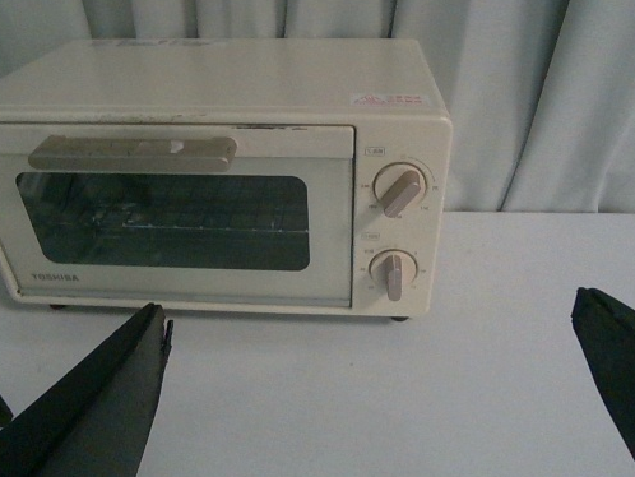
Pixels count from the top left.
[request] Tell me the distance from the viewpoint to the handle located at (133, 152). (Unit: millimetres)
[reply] I'd estimate 329 millimetres.
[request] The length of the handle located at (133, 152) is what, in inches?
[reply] 5.3 inches or so.
